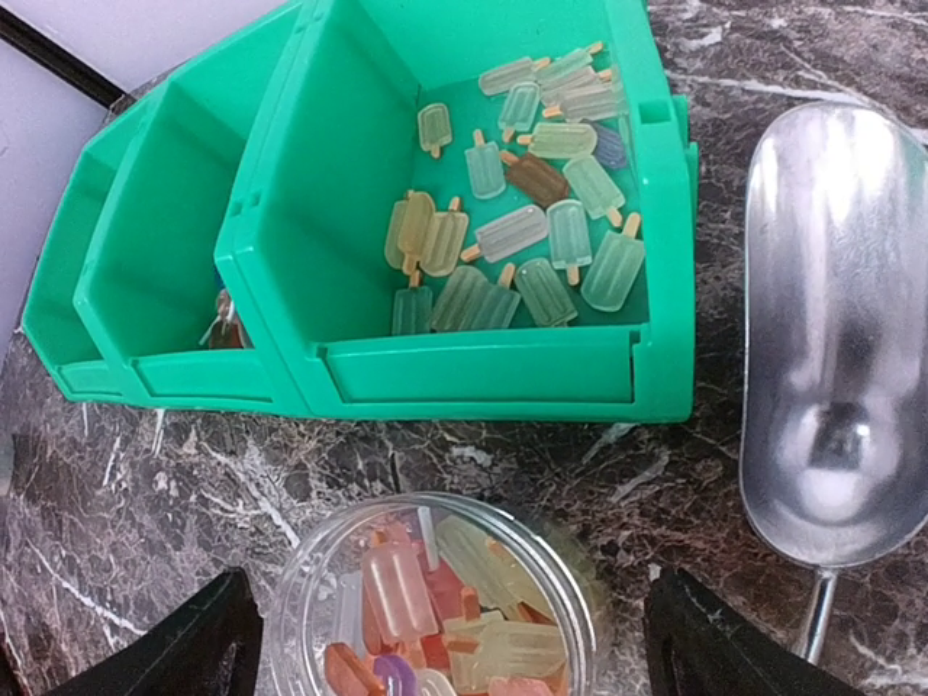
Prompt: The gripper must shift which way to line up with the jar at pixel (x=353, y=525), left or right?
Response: Left, judging by the image.

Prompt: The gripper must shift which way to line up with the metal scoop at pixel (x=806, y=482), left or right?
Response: Right, judging by the image.

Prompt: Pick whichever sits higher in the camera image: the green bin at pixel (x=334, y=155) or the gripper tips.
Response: The green bin at pixel (x=334, y=155) is higher in the camera image.

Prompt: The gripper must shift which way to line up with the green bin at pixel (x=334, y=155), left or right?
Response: Left, judging by the image.

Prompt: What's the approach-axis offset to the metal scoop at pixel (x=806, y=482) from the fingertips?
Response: Estimated 1.5 cm.

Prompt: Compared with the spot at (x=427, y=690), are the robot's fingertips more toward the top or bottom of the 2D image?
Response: The robot's fingertips are nearer the top of the 2D image than the spot at (x=427, y=690).

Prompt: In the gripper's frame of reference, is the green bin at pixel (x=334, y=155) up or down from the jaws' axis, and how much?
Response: For the arm to point straight at the green bin at pixel (x=334, y=155), its up/down shift in the gripper's own frame is 7.8 cm up.

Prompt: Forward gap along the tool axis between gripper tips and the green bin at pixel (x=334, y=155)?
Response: The green bin at pixel (x=334, y=155) is 11.6 cm ahead.

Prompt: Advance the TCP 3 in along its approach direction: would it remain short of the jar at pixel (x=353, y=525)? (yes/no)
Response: no

